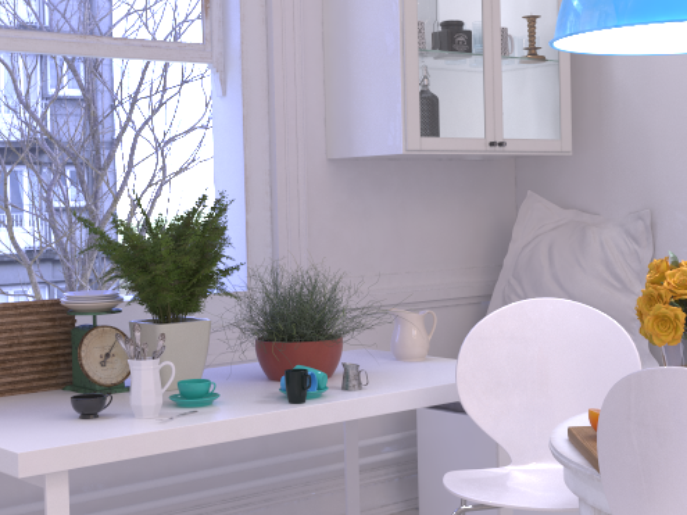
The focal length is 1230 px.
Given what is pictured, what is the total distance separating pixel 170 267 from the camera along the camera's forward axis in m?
3.09

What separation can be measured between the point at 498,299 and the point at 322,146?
91cm

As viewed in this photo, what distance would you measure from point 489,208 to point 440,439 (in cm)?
101

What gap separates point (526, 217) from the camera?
14.9ft

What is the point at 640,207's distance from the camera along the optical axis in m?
4.33

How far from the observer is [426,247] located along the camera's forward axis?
4486 mm

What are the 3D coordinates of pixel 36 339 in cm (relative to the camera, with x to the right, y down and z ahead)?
(-79, 21, 318)

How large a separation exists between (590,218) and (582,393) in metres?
1.62

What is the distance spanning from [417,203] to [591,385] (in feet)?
5.27

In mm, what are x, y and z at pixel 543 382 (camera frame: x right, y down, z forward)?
(486, 303, 2993)

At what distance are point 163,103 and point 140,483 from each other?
2.17 metres

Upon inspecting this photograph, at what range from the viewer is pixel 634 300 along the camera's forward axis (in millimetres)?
4296

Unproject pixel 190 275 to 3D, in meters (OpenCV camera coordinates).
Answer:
(-0.40, 0.05, 3.20)

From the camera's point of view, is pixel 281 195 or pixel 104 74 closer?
pixel 281 195

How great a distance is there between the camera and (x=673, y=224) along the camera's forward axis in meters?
4.23

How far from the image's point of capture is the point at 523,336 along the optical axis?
2.99m

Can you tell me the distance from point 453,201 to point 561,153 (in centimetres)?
45

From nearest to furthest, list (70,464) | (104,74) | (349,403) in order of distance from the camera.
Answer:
(70,464) → (349,403) → (104,74)

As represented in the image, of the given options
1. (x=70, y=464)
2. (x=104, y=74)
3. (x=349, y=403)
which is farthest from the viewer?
(x=104, y=74)

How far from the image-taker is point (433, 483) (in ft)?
13.6

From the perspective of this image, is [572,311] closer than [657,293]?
No

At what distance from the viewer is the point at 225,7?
13.3 ft

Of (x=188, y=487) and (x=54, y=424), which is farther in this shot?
(x=188, y=487)
